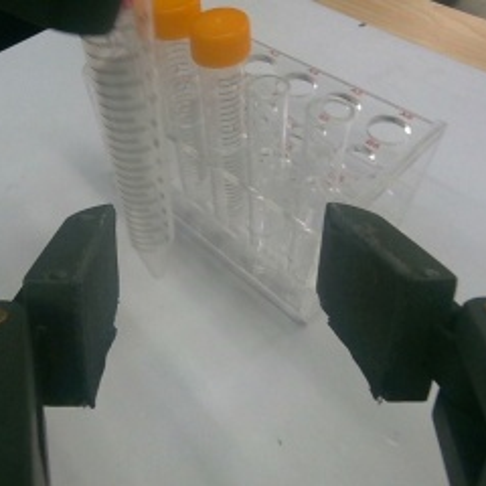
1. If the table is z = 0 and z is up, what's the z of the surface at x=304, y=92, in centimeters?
It's 7.0 cm up.
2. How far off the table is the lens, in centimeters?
The camera is at 19.9 cm.
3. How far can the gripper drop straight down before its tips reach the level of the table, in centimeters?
The drop is 10.3 cm.
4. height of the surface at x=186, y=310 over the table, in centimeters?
It's 0.0 cm up.
